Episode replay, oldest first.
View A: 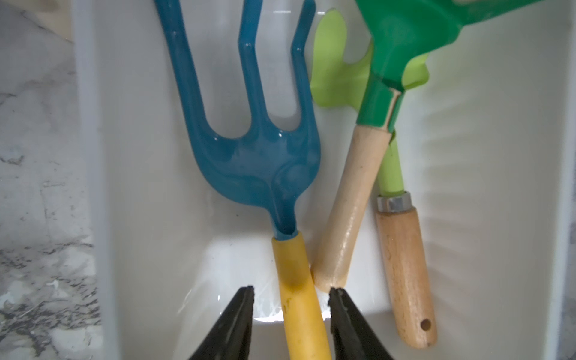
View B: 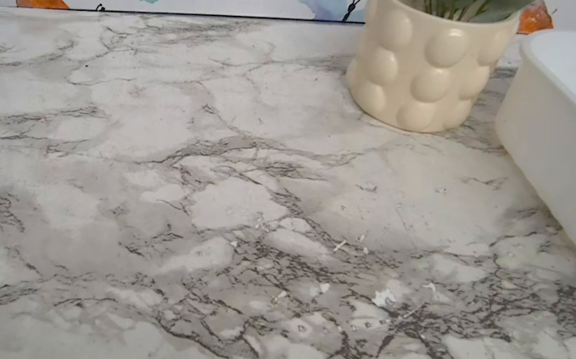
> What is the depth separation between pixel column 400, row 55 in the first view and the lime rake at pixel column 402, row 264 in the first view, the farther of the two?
Close to 32 millimetres.
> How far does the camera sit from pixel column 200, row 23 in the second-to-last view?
Its depth is about 116 millimetres.
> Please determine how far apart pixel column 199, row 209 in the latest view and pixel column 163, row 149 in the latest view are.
Roughly 56 millimetres in a straight line.
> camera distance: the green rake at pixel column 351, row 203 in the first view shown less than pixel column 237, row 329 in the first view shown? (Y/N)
N
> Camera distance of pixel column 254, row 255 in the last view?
It's about 243 millimetres away.
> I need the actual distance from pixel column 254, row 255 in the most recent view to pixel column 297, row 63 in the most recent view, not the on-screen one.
roughly 211 millimetres
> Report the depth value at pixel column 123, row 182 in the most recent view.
Depth: 260 millimetres.
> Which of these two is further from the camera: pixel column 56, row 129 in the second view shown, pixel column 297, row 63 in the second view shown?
It's pixel column 297, row 63 in the second view shown.
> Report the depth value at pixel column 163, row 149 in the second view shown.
Pixel column 163, row 149 in the second view shown sits about 287 millimetres away.
